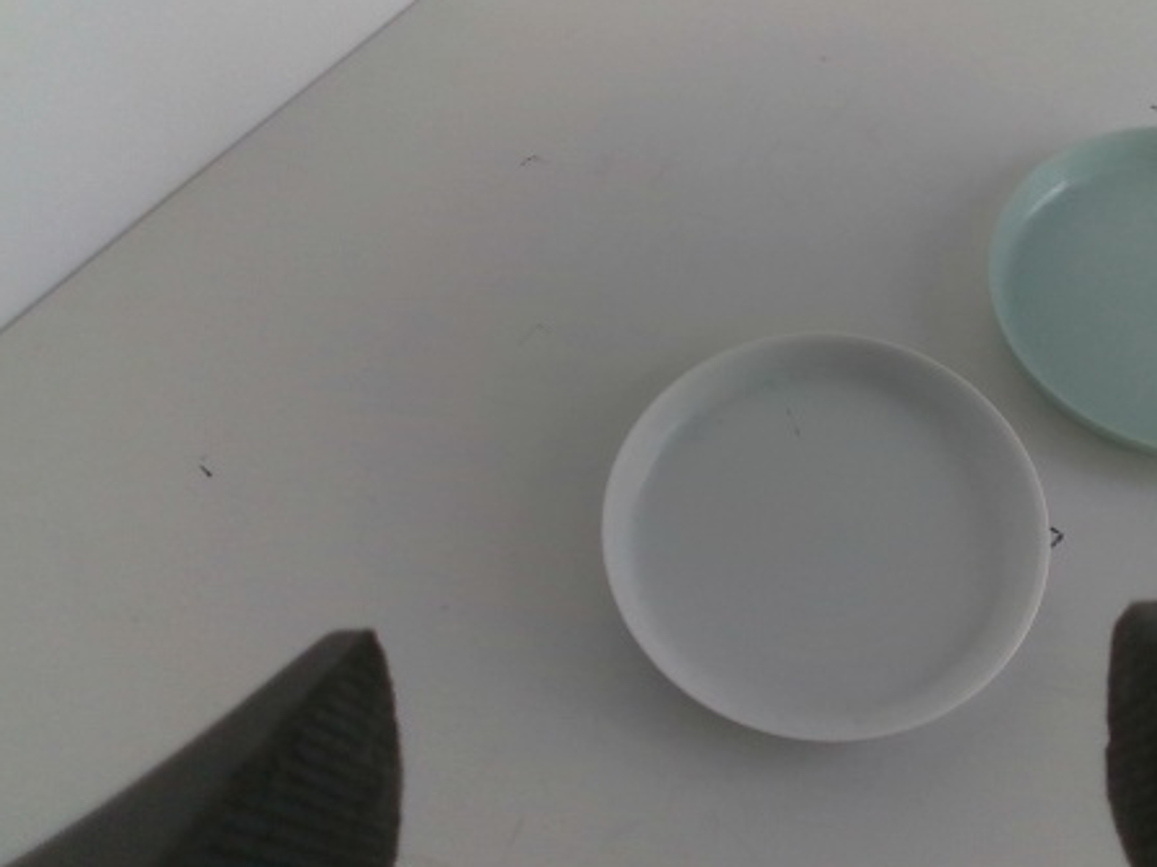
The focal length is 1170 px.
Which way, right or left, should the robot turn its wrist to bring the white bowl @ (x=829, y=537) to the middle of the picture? Right
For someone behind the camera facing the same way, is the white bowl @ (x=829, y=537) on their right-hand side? Yes
